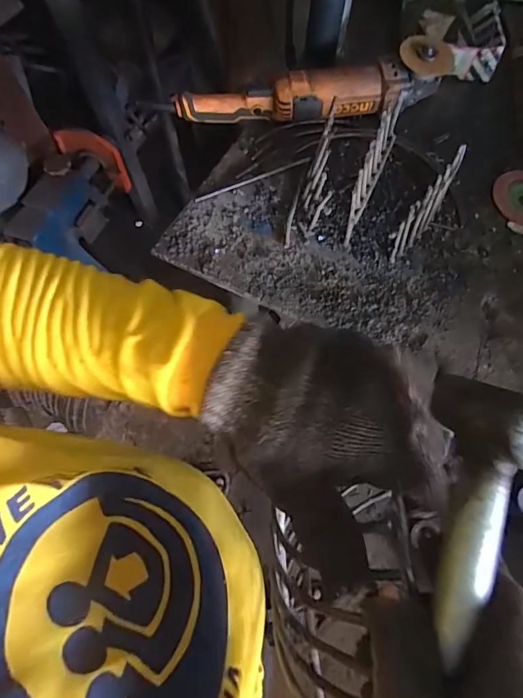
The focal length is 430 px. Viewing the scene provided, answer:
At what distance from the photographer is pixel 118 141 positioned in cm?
123.0

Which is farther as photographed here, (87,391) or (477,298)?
(477,298)

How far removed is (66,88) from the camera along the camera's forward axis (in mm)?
1216

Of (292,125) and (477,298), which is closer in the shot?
(477,298)

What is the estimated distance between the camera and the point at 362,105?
0.56m

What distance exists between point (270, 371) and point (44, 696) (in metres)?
0.16

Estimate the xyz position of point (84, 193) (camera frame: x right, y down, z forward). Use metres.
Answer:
(-0.471, -0.430, 1.190)

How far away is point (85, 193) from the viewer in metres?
1.19

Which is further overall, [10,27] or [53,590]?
[10,27]

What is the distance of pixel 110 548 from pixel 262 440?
0.355ft

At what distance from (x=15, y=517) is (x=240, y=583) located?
161 millimetres

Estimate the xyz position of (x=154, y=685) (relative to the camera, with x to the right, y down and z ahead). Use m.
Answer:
(-0.048, 0.158, 0.239)

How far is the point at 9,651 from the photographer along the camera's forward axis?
0.20m

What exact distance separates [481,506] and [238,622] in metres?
0.19

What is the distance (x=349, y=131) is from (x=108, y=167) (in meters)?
0.86

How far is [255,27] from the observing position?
105.0 centimetres

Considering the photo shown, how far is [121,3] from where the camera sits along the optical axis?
897 mm

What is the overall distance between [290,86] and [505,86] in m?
0.39

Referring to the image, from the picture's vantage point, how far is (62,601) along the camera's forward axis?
23.3cm

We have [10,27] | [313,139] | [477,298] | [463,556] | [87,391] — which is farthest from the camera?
[10,27]

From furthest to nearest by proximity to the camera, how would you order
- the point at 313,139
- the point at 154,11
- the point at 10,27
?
the point at 10,27
the point at 154,11
the point at 313,139

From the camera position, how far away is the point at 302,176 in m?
0.55

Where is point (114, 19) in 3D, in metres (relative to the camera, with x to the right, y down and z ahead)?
(-0.327, -0.745, 0.931)
